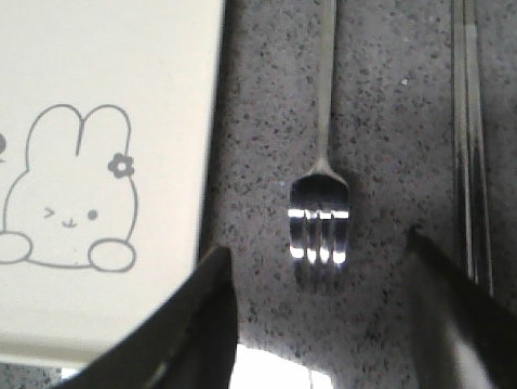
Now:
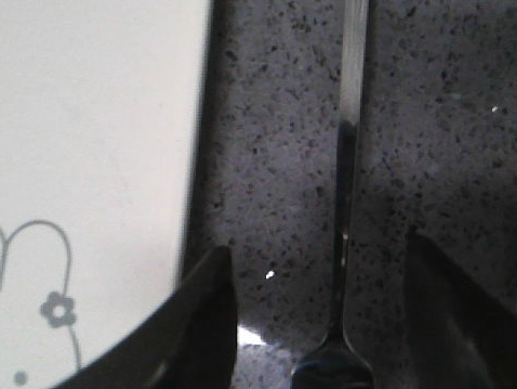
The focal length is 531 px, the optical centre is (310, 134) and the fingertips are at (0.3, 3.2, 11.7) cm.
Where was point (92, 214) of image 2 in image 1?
[146, 99]
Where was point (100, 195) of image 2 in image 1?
[151, 86]
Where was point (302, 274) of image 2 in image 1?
[297, 136]
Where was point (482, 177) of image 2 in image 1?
[423, 64]
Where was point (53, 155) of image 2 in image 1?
[117, 60]
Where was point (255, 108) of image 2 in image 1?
[261, 25]
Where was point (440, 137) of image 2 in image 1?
[394, 39]
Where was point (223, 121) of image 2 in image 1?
[238, 35]
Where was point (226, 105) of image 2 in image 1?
[241, 24]
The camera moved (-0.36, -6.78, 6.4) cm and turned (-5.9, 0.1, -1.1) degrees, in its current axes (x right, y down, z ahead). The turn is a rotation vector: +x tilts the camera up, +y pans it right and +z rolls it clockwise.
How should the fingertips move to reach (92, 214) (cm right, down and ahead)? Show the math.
Same point in image 1: (146, 99)
Lens distortion: small
With the camera's turn undone = (146, 99) rotated by (5.9, -0.1, 1.1) degrees = (144, 40)
Parallax in y = 40 - 214 = -174 px
Pixels from centre = 40 - 134 = -94 px
Depth = (focal length * move down - pixels from centre * move ahead) / parallax = (531 * (-6.78) - (-94) * 6.4) / (-174) = (-3600.18 - (-601.6)) / (-174) = -2998.58 / (-174) = 17.2 cm
Right of the camera = (x - centre x) * depth / focal length = (92 - 310) * 17.2 / 531 = -7.1 cm
Down from the camera = (y - centre y) * depth / focal length = (214 - 134) * 17.2 / 531 = 2.6 cm
From the fingertips = (right, down, depth) - fingertips = (-7.1, 2.6, 17.2) - (0.3, 3.2, 11.7) = (-7.4, -0.6, 5.5) cm
Between the fingers? no
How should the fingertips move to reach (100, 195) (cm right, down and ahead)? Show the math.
Same point in image 1: (151, 86)
Lens distortion: small
With the camera's turn undone = (151, 86) rotated by (5.9, -0.1, 1.1) degrees = (149, 27)
Parallax in y = 27 - 195 = -168 px
Pixels from centre = 27 - 134 = -107 px
Depth = (focal length * move down - pixels from centre * move ahead) / parallax = (531 * (-6.78) - (-107) * 6.4) / (-168) = (-3600.18 - (-684.8)) / (-168) = -2915.38 / (-168) = 17.4 cm
Right of the camera = (x - centre x) * depth / focal length = (100 - 310) * 17.4 / 531 = -6.9 cm
Down from the camera = (y - centre y) * depth / focal length = (195 - 134) * 17.4 / 531 = 2.0 cm
From the fingertips = (right, down, depth) - fingertips = (-6.9, 2.0, 17.4) - (0.3, 3.2, 11.7) = (-7.2, -1.2, 5.7) cm
Between the fingers? no
